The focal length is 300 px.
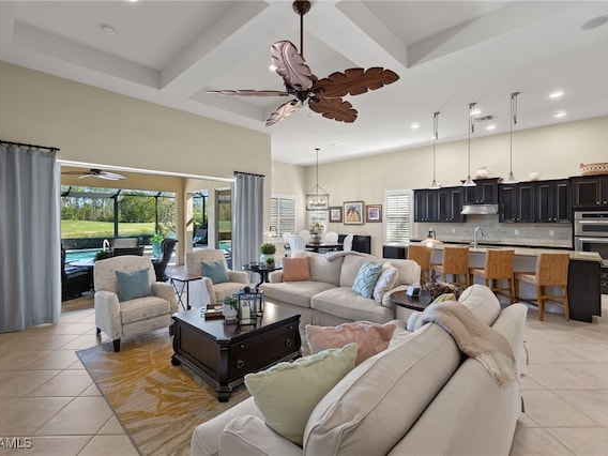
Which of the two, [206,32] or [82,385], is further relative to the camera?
[206,32]

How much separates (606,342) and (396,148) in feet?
19.2

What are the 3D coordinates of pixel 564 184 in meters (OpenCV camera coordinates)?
(5.05, -0.84, 5.89)

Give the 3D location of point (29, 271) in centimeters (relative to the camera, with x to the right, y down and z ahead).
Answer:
(-357, 56, 387)

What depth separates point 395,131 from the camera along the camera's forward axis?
656 centimetres

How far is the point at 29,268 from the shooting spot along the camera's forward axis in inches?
152

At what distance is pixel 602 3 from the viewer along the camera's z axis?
269cm

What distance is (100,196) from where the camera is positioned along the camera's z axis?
8.55m

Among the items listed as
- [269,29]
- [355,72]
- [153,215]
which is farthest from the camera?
[153,215]

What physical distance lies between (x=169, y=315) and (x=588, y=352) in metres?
4.77

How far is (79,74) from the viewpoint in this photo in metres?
3.98

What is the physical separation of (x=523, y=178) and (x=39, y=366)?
8635mm

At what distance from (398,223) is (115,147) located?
6.93 m

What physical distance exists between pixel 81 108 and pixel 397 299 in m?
4.96

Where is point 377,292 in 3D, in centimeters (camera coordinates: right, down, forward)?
(86, 76, 355)

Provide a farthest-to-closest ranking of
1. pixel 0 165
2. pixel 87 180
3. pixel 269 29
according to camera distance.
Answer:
pixel 87 180 > pixel 0 165 > pixel 269 29

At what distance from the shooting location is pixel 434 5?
301 centimetres

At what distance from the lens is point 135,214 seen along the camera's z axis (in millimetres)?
9427

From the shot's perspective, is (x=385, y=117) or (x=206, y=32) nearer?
(x=206, y=32)

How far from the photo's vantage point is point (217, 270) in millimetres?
4486

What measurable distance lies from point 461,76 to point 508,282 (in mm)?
3306

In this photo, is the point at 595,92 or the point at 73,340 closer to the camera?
the point at 73,340

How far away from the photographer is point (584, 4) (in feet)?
8.76
